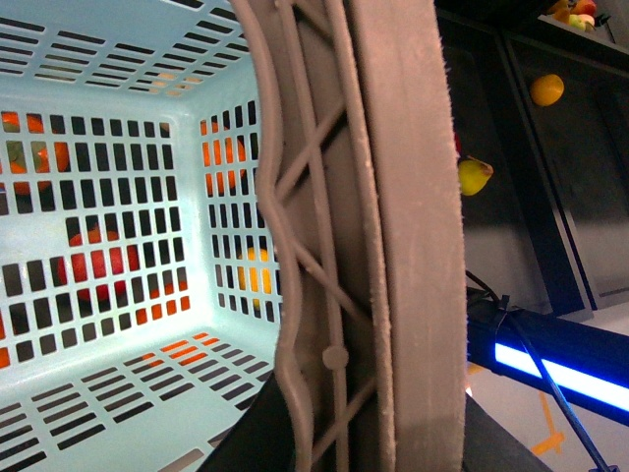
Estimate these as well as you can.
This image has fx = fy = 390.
(1) Tell me the distance from the camera to the spot at (25,179). (Unit: metres) Format: JSON
Solution: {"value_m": 0.272}
(2) Tell me the distance from the camera to the spot at (55,418). (Unit: metres) Format: JSON
Solution: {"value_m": 0.248}
(3) Tell me the distance from the camera to the spot at (306,50). (Unit: metres) Format: JSON
Solution: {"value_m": 0.071}
(4) Tell me the distance from the camera to the spot at (83,418). (Unit: metres) Format: JSON
Solution: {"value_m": 0.248}
(5) Tell me the distance from the camera to the spot at (52,449). (Unit: metres) Format: JSON
Solution: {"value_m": 0.224}
(6) Tell me the distance from the camera to the spot at (521,374). (Unit: metres) Format: JSON
Solution: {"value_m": 0.315}
(7) What depth would a depth sensor at the camera report for the spot at (167,424)? (Unit: metres) Format: JSON
Solution: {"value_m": 0.242}
